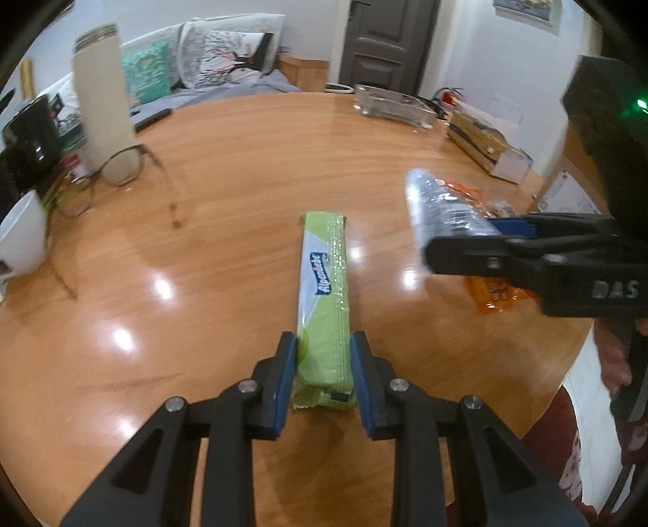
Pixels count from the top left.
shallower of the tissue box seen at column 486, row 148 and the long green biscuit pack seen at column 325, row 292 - The long green biscuit pack.
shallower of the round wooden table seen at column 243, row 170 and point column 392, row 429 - Point column 392, row 429.
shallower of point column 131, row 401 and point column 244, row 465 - Point column 244, row 465.
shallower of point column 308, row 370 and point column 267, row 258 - Point column 308, row 370.
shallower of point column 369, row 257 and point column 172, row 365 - Point column 172, row 365.
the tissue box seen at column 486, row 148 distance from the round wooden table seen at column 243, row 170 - 0.375 m.
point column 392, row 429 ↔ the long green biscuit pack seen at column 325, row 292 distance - 0.085 m.
